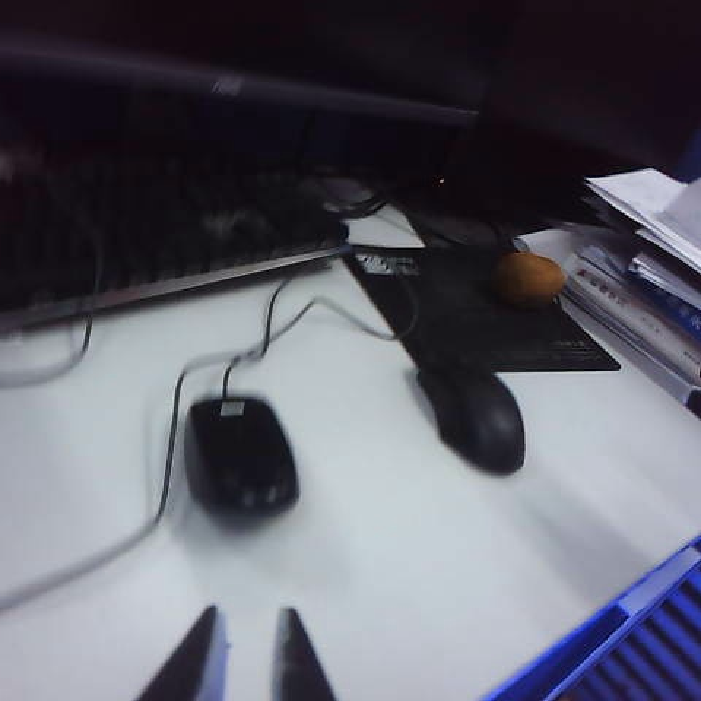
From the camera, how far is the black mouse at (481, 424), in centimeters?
47.1 centimeters
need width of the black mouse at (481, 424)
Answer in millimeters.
59 millimeters
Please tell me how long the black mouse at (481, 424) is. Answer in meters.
0.085 meters
